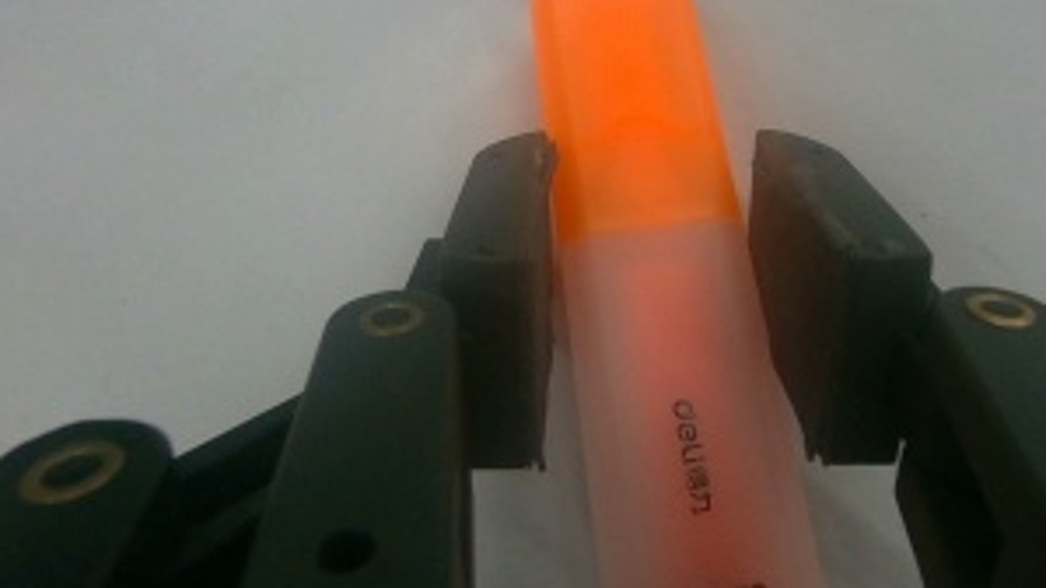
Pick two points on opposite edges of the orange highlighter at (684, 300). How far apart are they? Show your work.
True span ≈ 2.3 cm
Opposite edges: (567, 317), (754, 291)
Apparent span = √((754 − 567)² + (317 − 291)²) = 189 px
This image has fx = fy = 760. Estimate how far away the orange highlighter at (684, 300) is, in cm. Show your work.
Depth = focal length × true span / apparent span = 760 × 2.3 / 189 = 9.2 cm
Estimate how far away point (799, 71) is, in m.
0.12
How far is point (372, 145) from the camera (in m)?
0.12
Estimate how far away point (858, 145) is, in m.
0.12
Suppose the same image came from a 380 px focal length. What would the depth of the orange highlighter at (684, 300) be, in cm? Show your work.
Depth = focal length × true span / apparent span = 380 × 2.3 / 189 = 4.6 cm
